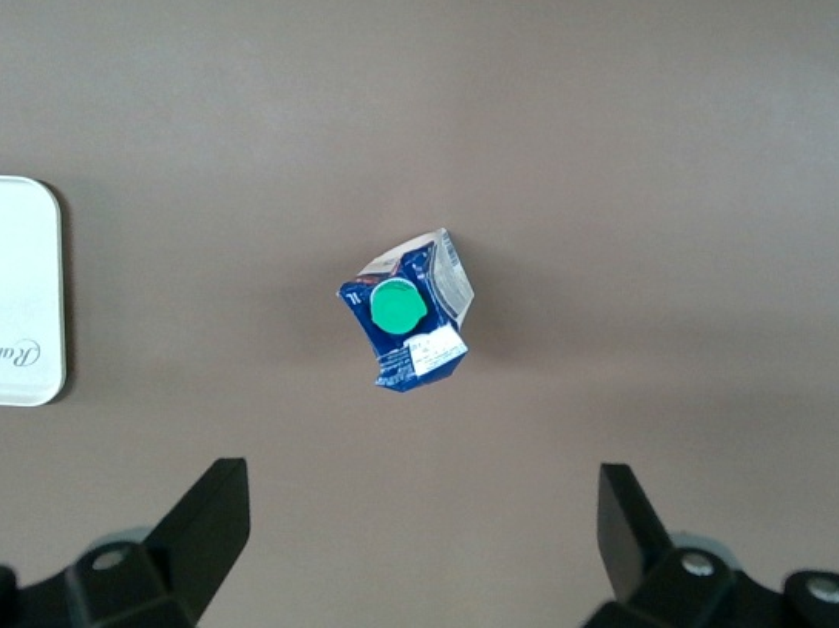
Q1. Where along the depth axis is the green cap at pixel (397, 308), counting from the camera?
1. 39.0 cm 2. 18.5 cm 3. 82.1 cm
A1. 1.

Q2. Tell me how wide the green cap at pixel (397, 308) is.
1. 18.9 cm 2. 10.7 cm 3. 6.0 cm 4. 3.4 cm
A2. 4.

